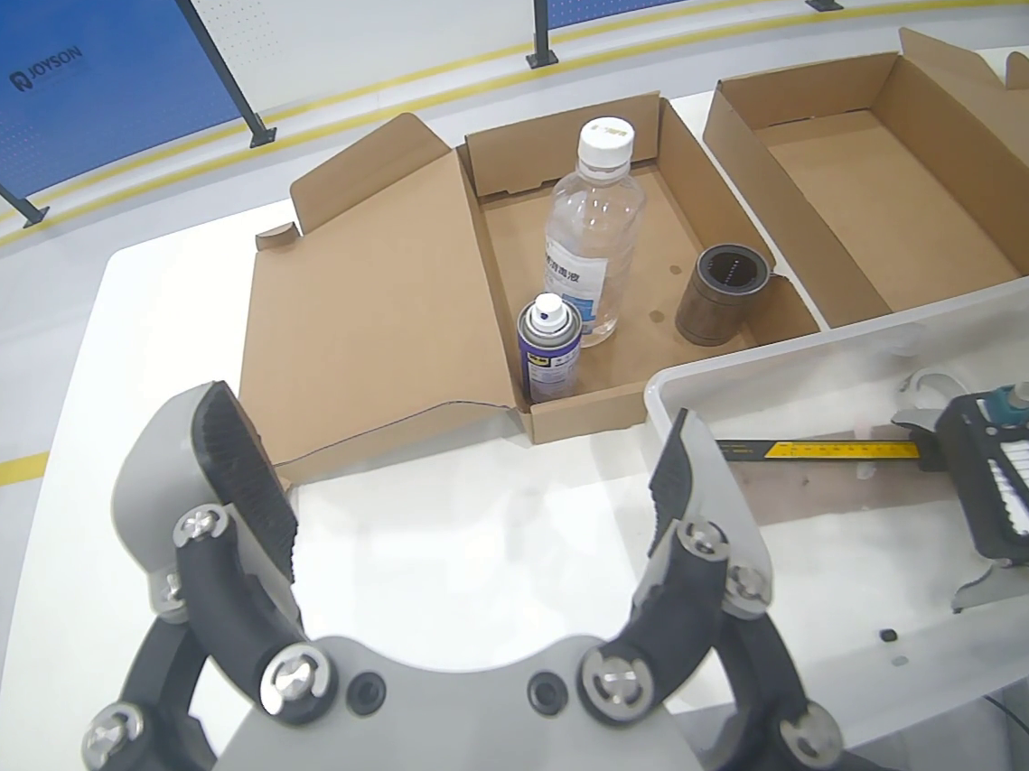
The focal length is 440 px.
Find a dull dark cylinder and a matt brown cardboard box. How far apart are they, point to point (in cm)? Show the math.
Dull dark cylinder: pixel (732, 274), depth ≈ 33.3 cm
Matt brown cardboard box: pixel (378, 340), depth ≈ 38.3 cm
Offset in the image plane ≈ 28.8 cm
Depth offset = 38.3 - 33.3 = 5.0 cm
Straight-line distance = sqrt(offset in the image plane^2 + depth offset^2) = sqrt(28.8^2 + 5.0^2) = 29.2 cm
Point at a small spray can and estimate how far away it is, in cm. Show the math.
Position in the image: (547, 324)
Opposite edges: (519, 347), (579, 347)
Size in pixels = 579 - 519 = 60 px
Real size ≈ 4.1 cm
Depth = focal length * real size / size in pixels = 440 * 4.1 / 60 = 30.1 cm
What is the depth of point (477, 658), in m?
0.295
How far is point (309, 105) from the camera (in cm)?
223.4
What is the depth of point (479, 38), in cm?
206.0
